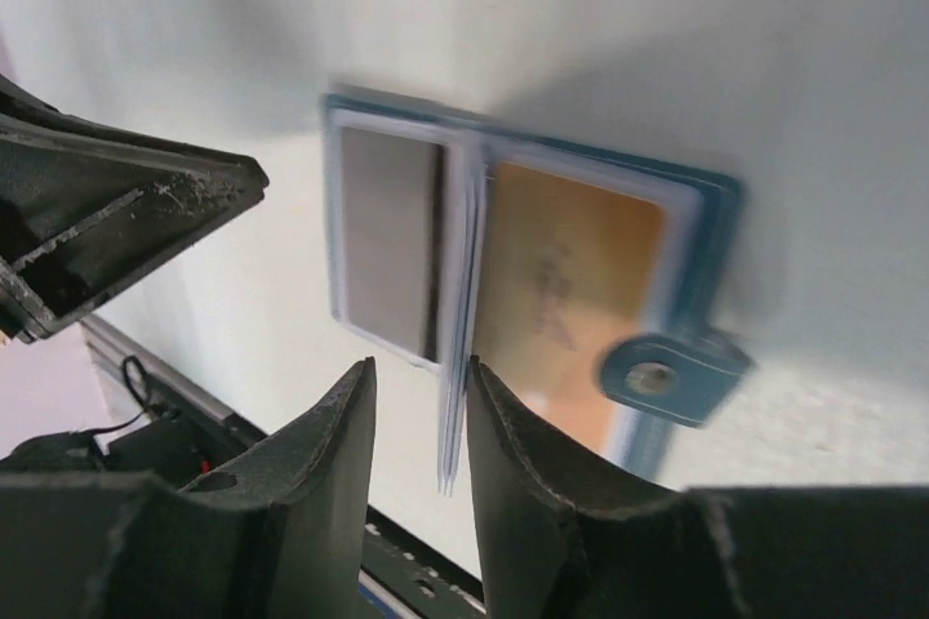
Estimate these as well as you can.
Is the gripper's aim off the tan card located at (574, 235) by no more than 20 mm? no
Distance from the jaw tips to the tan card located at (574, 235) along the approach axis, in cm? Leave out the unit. 3.4
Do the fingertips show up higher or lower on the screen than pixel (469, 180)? lower
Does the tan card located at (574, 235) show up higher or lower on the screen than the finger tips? higher
